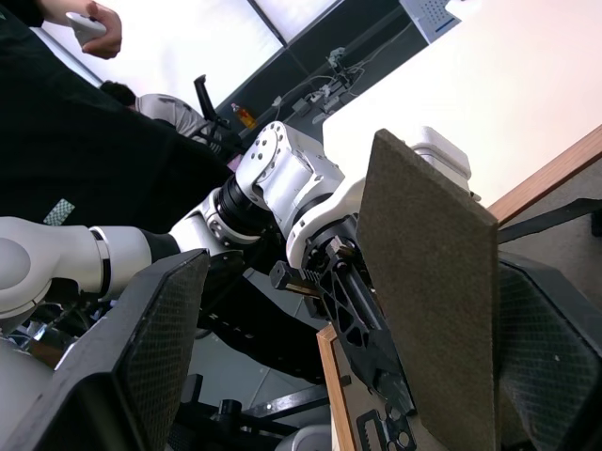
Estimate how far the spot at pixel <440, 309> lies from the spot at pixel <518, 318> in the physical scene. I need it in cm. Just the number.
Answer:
1.5
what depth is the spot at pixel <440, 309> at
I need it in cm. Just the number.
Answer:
8.1
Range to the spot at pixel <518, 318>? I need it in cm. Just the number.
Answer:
7.1
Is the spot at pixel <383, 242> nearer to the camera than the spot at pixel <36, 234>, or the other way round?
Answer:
spot at pixel <383, 242>
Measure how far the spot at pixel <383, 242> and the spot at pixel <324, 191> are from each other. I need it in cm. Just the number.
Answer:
14.1
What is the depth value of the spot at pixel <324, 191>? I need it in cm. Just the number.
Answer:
23.2
